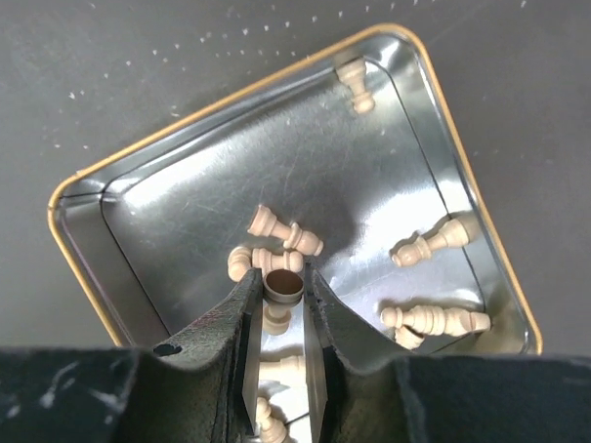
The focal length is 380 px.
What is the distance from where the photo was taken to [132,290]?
0.705 ft

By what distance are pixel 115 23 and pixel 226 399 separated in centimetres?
21.8

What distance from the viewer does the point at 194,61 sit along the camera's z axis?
0.695 feet

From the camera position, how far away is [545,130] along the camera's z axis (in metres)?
0.229

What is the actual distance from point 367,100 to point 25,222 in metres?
0.206

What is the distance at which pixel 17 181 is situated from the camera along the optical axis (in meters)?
0.214

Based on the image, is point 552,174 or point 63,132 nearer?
point 63,132

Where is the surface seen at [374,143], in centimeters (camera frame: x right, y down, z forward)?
(4.6, -4.5, 22.1)

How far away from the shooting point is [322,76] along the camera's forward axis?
21.4cm

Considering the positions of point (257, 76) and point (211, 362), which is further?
point (257, 76)

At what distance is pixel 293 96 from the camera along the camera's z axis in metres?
0.215

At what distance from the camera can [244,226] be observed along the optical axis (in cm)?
22.3

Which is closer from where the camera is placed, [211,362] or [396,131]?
[211,362]

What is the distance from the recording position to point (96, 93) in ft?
0.692

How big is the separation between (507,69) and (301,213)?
0.483 ft

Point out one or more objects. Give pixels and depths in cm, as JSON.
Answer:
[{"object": "yellow-rimmed tin tray", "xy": [178, 212], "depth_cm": 21.9}]

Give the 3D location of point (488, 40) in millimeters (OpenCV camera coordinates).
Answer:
(112, -105, 220)

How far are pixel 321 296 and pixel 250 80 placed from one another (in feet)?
0.486
